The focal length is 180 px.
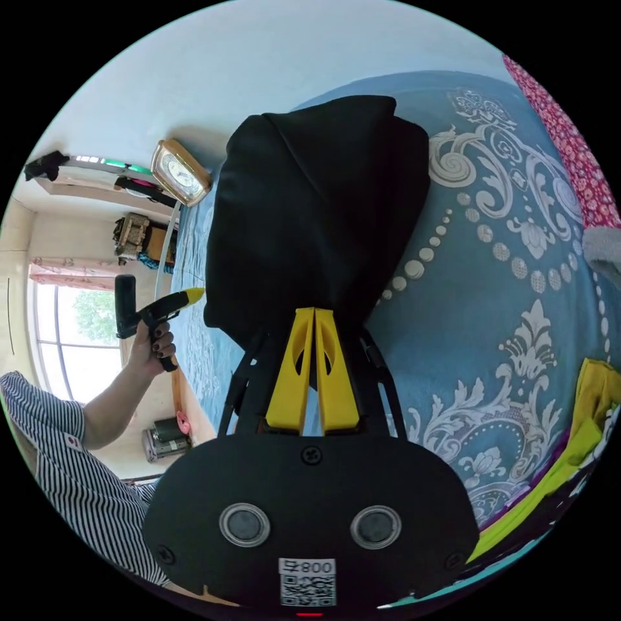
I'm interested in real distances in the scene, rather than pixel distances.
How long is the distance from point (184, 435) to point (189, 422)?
0.655 metres

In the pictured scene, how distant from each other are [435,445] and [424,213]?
325 mm

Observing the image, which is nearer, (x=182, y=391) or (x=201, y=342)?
(x=201, y=342)

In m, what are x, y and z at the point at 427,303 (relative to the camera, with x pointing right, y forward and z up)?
(0.147, 0.207, 0.015)

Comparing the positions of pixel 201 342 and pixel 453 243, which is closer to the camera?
pixel 453 243

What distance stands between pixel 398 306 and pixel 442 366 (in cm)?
10.0

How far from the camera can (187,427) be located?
3.320 metres

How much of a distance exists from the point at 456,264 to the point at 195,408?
4.302m

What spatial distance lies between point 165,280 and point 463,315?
4513mm

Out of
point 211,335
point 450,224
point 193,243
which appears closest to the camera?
point 450,224

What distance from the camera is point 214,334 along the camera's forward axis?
591mm

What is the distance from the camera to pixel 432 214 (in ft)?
0.651

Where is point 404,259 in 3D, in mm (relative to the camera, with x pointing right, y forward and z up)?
(127, 227, 77)

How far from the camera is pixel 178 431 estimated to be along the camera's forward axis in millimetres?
3296

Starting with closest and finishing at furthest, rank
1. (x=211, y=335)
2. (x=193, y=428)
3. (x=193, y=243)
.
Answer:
(x=211, y=335)
(x=193, y=243)
(x=193, y=428)

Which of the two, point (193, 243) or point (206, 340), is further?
point (193, 243)

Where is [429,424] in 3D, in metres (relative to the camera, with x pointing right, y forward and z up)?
(0.158, 0.188, -0.147)

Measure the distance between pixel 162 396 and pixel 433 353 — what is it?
5349 millimetres

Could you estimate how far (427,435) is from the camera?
187mm

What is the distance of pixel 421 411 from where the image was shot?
201mm

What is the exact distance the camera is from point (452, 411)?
17.0cm

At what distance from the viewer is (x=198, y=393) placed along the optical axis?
2.280 ft

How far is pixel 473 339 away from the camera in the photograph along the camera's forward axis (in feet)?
0.545
